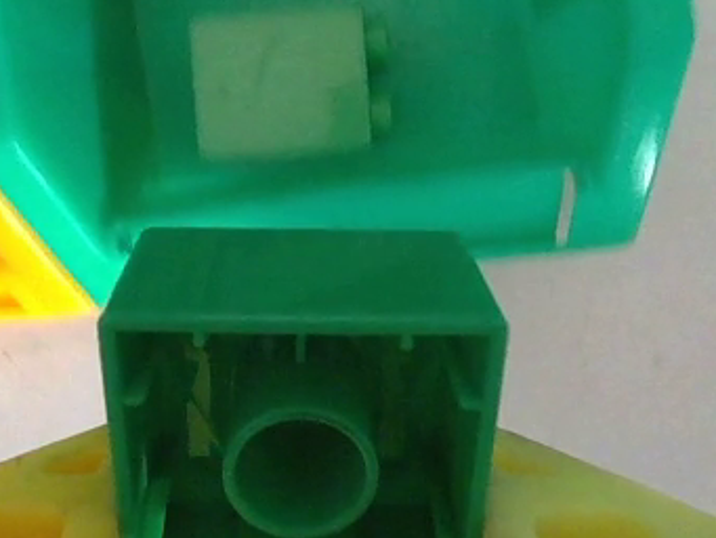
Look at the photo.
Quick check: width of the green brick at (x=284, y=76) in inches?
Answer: 1.5
